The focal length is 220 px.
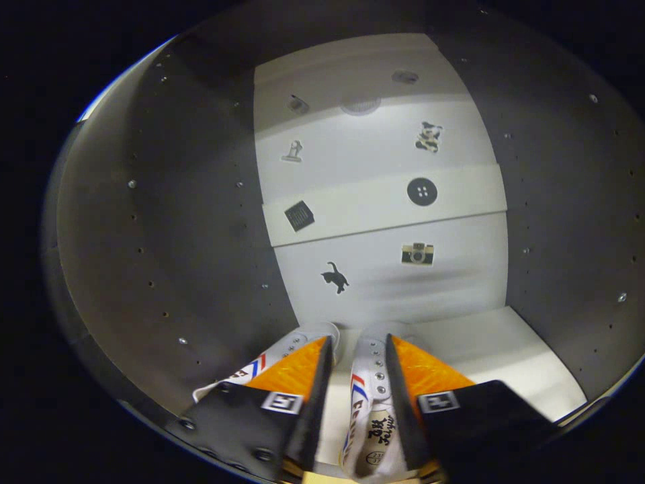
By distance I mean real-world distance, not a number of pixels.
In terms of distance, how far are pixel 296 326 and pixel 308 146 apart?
298mm

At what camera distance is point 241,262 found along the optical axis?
0.243 m

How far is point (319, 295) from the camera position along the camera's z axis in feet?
0.978

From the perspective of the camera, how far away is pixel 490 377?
0.118 metres

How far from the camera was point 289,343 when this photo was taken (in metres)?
0.230

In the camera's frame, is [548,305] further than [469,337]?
No

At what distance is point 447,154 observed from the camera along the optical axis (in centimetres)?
22.1

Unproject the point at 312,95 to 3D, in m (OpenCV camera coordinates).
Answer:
(-0.029, -0.254, 0.264)

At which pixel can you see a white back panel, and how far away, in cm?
[385,281], 26.7 cm

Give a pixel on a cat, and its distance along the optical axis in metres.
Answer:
(335, 277), 0.286 metres

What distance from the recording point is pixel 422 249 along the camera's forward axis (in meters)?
0.248

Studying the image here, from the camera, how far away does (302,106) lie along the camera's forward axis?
0.891 feet

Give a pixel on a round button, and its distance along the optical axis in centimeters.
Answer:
[422, 192], 23.7 centimeters

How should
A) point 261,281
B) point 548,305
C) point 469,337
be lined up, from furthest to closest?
point 261,281 > point 469,337 > point 548,305

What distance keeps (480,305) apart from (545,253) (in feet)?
0.456

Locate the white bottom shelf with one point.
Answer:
[506,349]

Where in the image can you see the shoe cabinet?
[572,222]

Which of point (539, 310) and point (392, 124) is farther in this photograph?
point (392, 124)

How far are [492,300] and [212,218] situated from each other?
0.371m

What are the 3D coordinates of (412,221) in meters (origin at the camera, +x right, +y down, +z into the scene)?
(0.106, -0.029, 0.246)

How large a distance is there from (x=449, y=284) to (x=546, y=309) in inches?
5.36

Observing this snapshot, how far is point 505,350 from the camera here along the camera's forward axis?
0.141 meters
